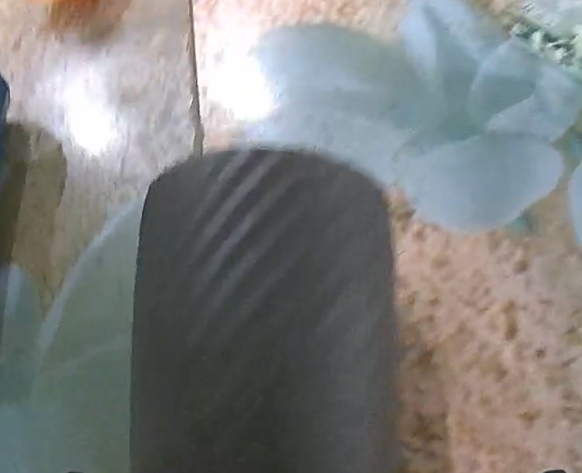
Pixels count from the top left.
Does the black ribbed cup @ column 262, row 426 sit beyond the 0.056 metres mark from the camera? yes
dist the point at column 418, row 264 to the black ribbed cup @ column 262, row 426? About 0.104 metres, straight-line.
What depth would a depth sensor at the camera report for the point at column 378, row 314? Approximately 0.135 metres.
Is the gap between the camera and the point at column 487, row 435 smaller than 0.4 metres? yes
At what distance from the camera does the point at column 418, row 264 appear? About 0.193 metres from the camera.
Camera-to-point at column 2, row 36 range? About 0.326 metres from the camera.
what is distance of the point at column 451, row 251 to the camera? Approximately 0.193 metres.
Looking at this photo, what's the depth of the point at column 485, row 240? Its depth is about 0.193 metres.
